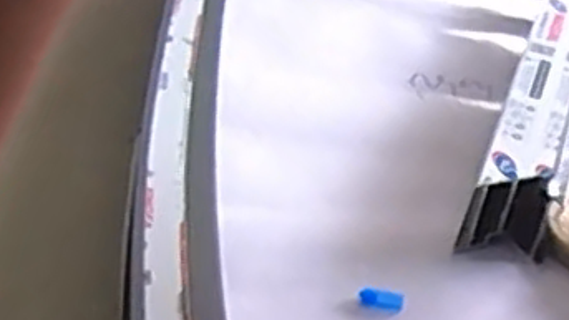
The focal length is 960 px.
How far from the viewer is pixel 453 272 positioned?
0.654 m

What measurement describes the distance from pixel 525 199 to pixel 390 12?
385 mm

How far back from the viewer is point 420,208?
0.717 m

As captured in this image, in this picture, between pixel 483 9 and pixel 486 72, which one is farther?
pixel 483 9

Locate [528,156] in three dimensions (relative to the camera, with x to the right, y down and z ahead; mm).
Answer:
(168, -2, 678)

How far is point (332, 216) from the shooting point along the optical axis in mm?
681

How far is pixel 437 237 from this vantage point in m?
0.689

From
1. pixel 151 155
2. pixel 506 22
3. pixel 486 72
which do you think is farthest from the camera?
pixel 506 22

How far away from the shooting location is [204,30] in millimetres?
769

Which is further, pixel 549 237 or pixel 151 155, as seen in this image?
pixel 549 237

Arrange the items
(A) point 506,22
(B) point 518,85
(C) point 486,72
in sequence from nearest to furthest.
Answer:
(B) point 518,85
(C) point 486,72
(A) point 506,22

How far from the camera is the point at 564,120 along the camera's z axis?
72.8 cm

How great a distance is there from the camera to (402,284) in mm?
638

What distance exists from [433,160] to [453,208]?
0.062 m

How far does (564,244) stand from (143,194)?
0.296 metres

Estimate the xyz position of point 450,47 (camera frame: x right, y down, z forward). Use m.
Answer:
(0.161, -0.110, 0.947)

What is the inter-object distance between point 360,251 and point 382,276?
0.025 meters

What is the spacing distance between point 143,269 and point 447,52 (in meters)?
0.498

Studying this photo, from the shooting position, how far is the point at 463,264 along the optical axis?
66.0cm

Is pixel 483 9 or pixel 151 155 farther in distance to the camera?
pixel 483 9

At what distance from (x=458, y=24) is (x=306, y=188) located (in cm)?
38.7

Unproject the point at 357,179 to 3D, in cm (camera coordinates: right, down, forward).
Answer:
(5.5, 1.5, 72.7)

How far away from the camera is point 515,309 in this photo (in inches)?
24.85
